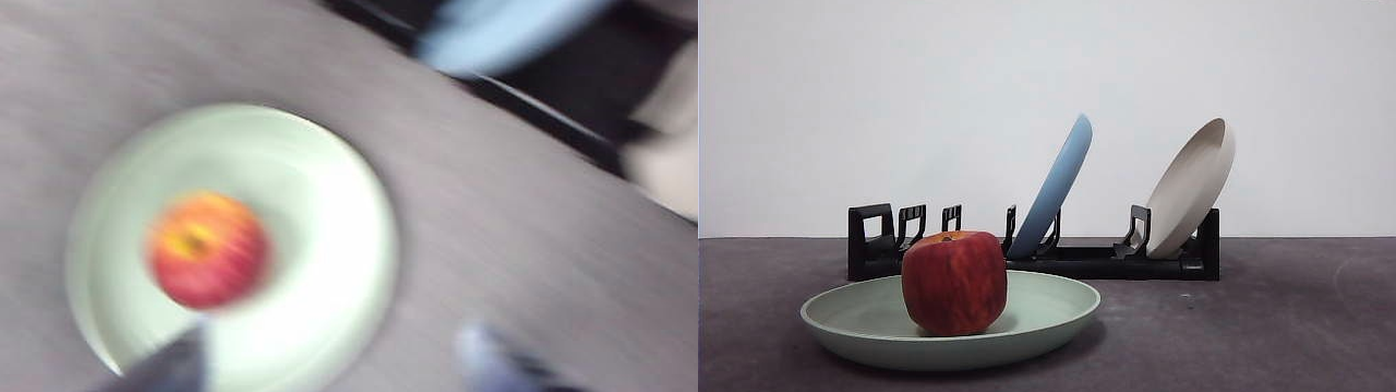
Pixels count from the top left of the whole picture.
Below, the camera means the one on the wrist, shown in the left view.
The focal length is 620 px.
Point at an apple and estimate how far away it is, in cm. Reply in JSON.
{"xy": [209, 250], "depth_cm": 34.6}
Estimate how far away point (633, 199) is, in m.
0.409
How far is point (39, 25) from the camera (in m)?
0.479
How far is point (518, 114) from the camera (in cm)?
43.1
